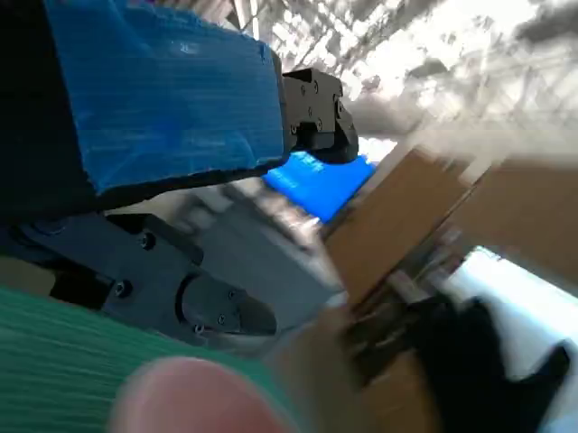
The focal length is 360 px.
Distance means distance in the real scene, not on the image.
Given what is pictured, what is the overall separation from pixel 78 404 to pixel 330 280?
978mm

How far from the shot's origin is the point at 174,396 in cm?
34.1

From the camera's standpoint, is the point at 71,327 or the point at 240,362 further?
the point at 240,362

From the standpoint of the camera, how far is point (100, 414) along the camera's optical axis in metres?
0.331

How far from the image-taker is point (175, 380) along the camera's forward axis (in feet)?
1.100

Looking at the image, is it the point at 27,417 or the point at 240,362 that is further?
the point at 240,362

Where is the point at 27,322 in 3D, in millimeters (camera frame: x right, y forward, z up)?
(-261, 351, -104)

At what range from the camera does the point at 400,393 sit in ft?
8.572

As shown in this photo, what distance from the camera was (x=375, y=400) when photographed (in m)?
2.753

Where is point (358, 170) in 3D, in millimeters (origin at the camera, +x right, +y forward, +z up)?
(294, 1467, 198)

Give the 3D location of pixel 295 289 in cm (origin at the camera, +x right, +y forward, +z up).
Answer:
(2.6, 117.1, -23.2)

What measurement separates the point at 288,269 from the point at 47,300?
81.6 cm

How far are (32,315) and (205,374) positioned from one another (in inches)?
7.45

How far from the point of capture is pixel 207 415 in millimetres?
365

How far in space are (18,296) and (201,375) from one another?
210 millimetres

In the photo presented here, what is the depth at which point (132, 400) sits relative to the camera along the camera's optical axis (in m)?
0.243

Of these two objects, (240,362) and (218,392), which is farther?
(240,362)

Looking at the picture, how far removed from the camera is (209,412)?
366 mm

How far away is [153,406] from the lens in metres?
0.317

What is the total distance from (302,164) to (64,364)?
45.97 inches

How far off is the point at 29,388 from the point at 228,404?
0.597 feet
